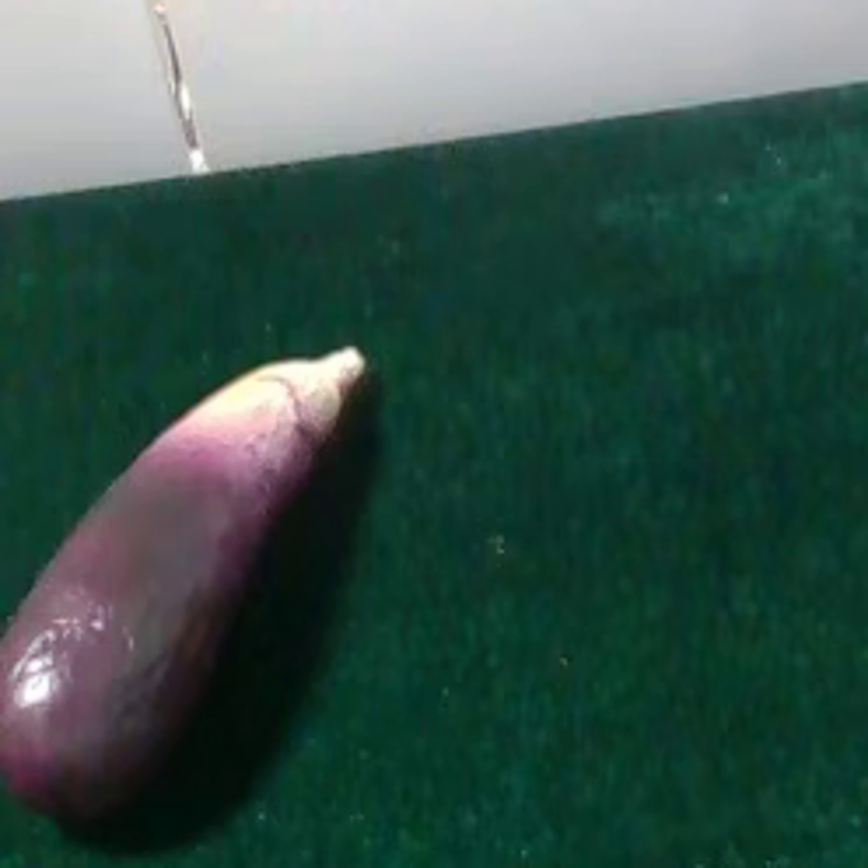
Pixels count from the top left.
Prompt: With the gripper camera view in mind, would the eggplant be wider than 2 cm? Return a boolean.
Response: true

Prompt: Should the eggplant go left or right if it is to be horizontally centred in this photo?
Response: right

